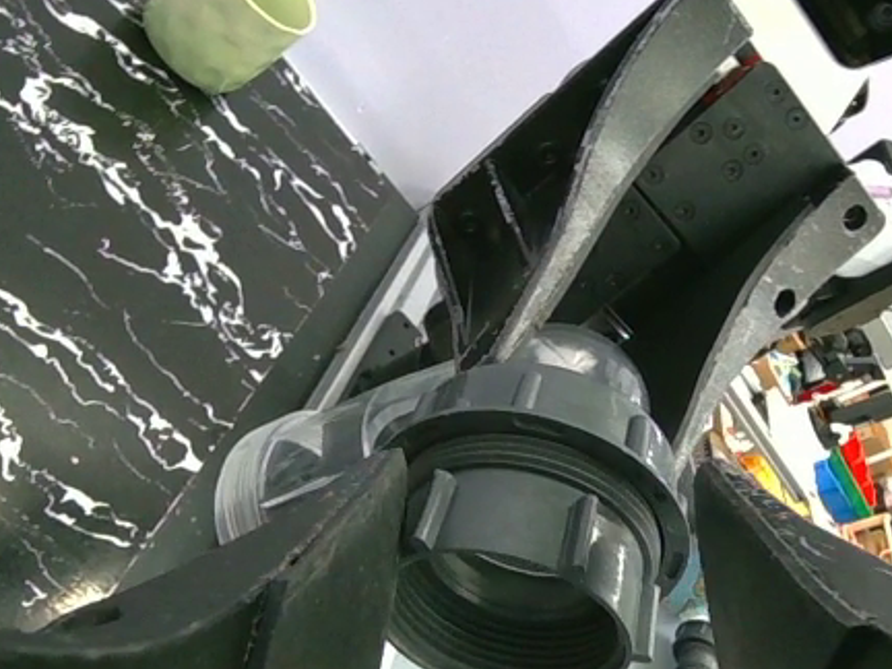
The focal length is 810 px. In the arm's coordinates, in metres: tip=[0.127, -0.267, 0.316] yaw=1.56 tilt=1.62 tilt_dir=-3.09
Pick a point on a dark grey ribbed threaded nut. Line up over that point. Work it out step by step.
Dark grey ribbed threaded nut: pixel (535, 523)
Where the gripper would land: (548, 469)
Offset right in the image ~ -0.002 m
Offset up in the image ~ -0.012 m
Image right, in the arm's axes = (cos(yaw), sin(yaw)) = (cos(1.56), sin(1.56)) = (0.011, 1.000)
Image up, in the arm's axes = (-sin(yaw), cos(yaw)) = (-1.000, 0.011)
Move = offset right * image right + offset up * image up = -0.002 * (0.011, 1.000) + (-0.012) * (-1.000, 0.011) = (0.012, -0.002) m
New position = tip + move = (0.127, -0.267) + (0.012, -0.002) = (0.139, -0.269) m
Length of the move = sqrt(0.012**2 + (-0.002)**2) = 0.012 m
Lined up already (within 0.02 m)? 0.012 < 0.02, so yes
